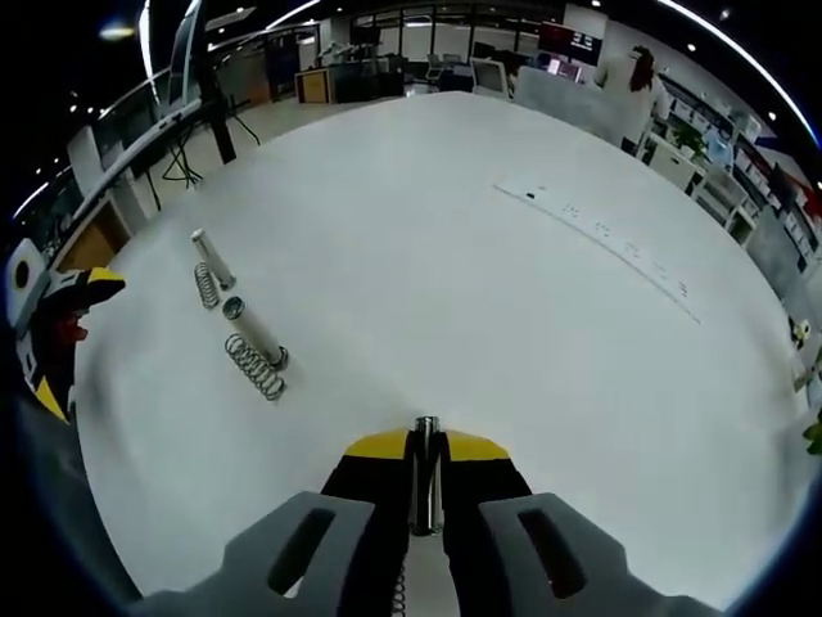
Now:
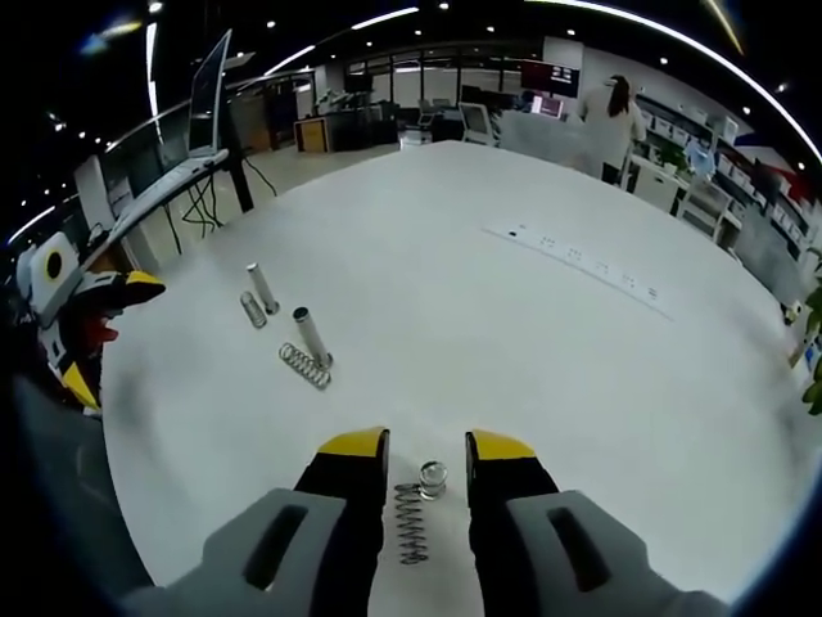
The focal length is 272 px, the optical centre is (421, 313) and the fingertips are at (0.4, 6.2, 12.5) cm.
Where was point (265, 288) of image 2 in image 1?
[218, 262]
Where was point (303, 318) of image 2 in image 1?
[238, 313]
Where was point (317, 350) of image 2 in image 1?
[266, 346]
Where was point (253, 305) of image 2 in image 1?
[207, 279]
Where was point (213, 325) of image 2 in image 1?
[166, 305]
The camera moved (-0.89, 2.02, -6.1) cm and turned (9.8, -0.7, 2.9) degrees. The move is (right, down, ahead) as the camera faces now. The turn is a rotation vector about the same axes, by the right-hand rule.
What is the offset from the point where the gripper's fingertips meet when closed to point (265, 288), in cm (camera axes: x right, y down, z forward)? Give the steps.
In image 1: (218, 262)
Lens distortion: too large to triangulate
Estimated depth ≈ 23.2 cm
Right of the camera ≈ -15.2 cm
Down from the camera ≈ -2.5 cm
Offset = (right, down, depth) - fingertips = (-15.2, -2.5, 23.2) - (0.4, 6.2, 12.5) = (-15.6, -8.7, 10.7) cm
Would the fingertips close on that exact spot? no
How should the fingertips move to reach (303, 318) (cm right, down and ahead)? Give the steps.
In image 1: (238, 313)
Lens distortion: too large to triangulate
Estimated depth ≈ 16.7 cm
Right of the camera ≈ -7.8 cm
Down from the camera ≈ 0.3 cm
Offset = (right, down, depth) - fingertips = (-7.8, 0.3, 16.7) - (0.4, 6.2, 12.5) = (-8.2, -5.9, 4.2) cm
Would the fingertips close on that exact spot? no
